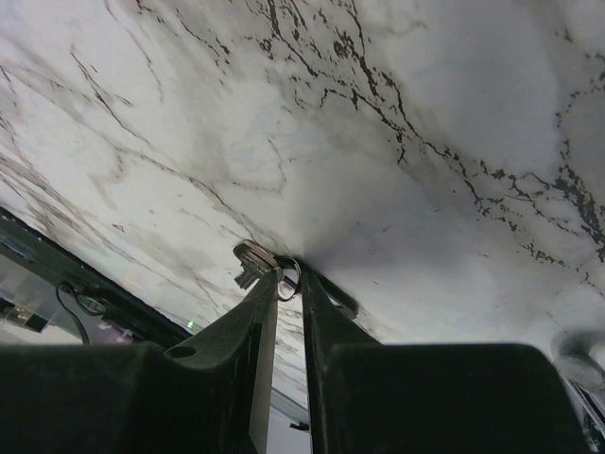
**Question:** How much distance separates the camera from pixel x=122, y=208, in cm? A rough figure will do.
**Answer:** About 17 centimeters

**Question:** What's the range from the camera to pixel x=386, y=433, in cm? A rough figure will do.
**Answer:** About 3 centimeters

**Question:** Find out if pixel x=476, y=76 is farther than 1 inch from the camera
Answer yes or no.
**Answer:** Yes

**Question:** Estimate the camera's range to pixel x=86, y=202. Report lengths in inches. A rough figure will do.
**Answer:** About 7 inches

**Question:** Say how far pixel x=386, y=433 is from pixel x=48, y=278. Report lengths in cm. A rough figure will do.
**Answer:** About 43 centimeters

